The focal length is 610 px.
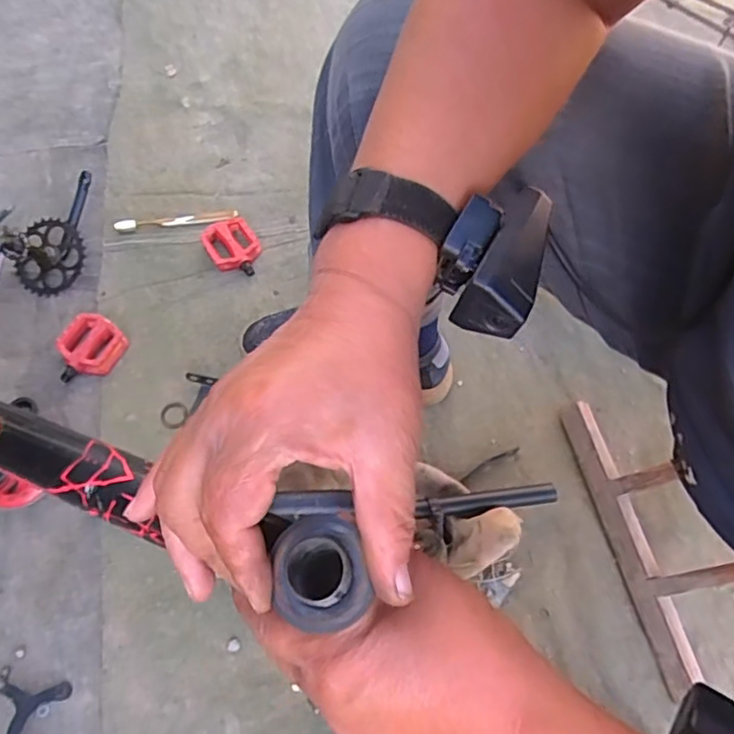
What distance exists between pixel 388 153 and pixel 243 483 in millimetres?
160

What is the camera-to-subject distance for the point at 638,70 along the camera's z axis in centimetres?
36.4

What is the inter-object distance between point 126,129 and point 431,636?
3.177 ft

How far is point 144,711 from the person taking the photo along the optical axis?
599 millimetres

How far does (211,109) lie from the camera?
3.312ft

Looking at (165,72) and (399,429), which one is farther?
(165,72)

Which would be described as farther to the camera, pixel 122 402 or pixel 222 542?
pixel 122 402

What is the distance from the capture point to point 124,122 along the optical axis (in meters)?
0.970

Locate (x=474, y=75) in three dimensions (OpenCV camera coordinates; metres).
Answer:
(0.047, -0.131, 0.275)

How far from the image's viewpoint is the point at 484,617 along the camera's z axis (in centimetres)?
26.5

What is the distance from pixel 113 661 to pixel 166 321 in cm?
41.1

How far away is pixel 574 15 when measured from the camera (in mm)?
297

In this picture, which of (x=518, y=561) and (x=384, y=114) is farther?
(x=518, y=561)

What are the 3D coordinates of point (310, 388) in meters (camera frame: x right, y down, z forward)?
(-0.022, 0.008, 0.231)

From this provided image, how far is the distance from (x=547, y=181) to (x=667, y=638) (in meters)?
0.523

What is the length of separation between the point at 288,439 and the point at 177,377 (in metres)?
0.582

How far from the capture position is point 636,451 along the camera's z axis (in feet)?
2.570

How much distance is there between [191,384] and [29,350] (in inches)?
9.27

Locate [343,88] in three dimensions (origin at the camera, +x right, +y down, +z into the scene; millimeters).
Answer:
(-16, -181, 390)

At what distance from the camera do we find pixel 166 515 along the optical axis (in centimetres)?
23.8

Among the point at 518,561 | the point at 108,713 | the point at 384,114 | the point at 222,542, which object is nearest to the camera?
the point at 222,542

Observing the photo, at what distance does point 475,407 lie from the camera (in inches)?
29.71

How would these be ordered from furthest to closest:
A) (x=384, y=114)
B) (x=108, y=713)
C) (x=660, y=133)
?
(x=108, y=713) > (x=660, y=133) > (x=384, y=114)
